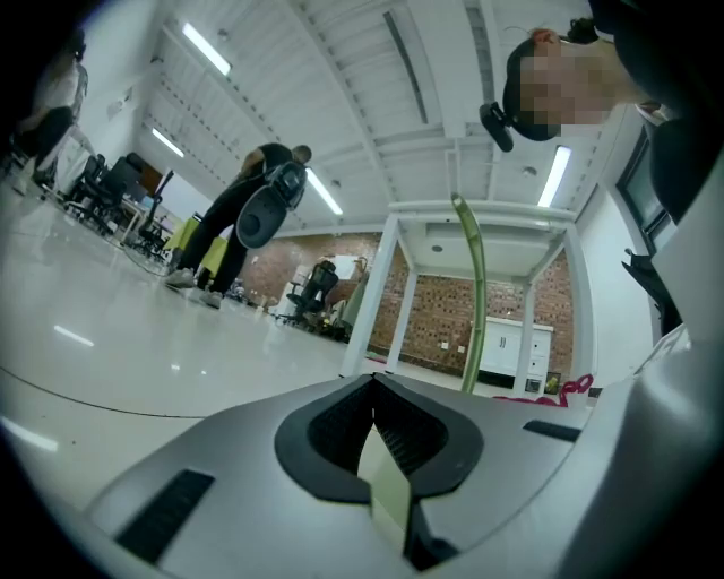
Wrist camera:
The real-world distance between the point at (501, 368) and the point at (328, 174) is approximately 4.2 m.
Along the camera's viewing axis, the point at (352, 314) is 2.6 m out.
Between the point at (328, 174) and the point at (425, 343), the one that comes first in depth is the point at (425, 343).
